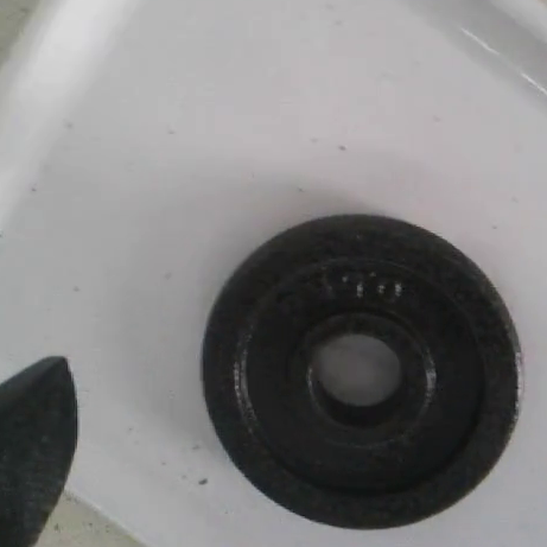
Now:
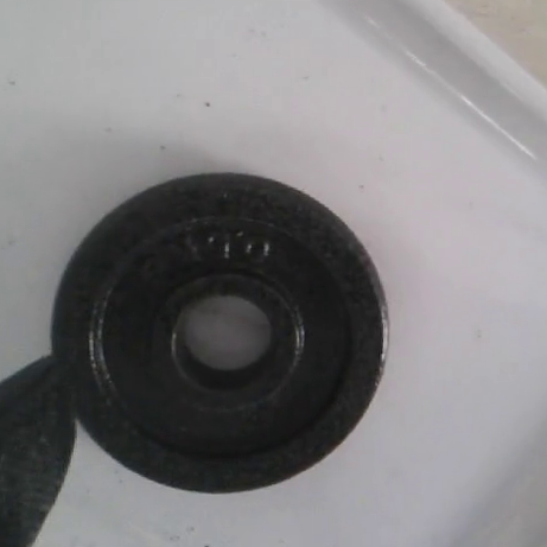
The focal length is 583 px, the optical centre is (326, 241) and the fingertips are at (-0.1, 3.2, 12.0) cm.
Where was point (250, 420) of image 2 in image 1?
[381, 459]
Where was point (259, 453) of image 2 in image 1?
[390, 493]
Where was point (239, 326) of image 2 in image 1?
[371, 364]
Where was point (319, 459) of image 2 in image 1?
[450, 505]
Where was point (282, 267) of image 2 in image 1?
[414, 308]
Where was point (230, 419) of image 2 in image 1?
[362, 456]
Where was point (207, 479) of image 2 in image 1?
[338, 514]
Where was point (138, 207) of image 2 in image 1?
[279, 246]
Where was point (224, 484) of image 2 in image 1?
[356, 520]
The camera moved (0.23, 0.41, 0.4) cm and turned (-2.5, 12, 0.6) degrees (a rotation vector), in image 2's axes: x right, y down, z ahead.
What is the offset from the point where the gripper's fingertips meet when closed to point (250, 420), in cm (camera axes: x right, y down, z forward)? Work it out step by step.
Match in image 1: (381, 459)
Lens distortion: small, but the parallax is too slight for a reliable depth
Depth: about 16.8 cm
Right of the camera = (x - centre x) * depth / focal length = (250 - 326) * 16.8 / 583 = -2.2 cm
Down from the camera = (y - centre y) * depth / focal length = (420 - 241) * 16.8 / 583 = 5.2 cm
Offset = (right, down, depth) - fingertips = (-2.2, 5.2, 16.8) - (-0.1, 3.2, 12.0) = (-2.1, 2.0, 4.8) cm
If I closed now, would that point be between the fingertips? no
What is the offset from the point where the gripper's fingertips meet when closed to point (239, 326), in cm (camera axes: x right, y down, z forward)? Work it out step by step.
Match in image 1: (371, 364)
Lens distortion: small
Without the rotation = (371, 364) rotated by (2.5, -12, -0.6) degrees = (250, 338)
Parallax in y = 338 - 326 = 12 px
Pixels from centre = 338 - 241 = 97 px
Depth = (focal length * move down - pixels from centre * move ahead) / parallax = (583 * 0.41 - 97 * 0.4) / 12 = (239.03 - 38.8) / 12 = 200.23 / 12 = 16.7 cm
Right of the camera = (x - centre x) * depth / focal length = (239 - 326) * 16.7 / 583 = -2.5 cm
Down from the camera = (y - centre y) * depth / focal length = (326 - 241) * 16.7 / 583 = 2.4 cm
Offset = (right, down, depth) - fingertips = (-2.5, 2.4, 16.7) - (-0.1, 3.2, 12.0) = (-2.4, -0.8, 4.7) cm
If I closed now, would that point be between the fingertips? no
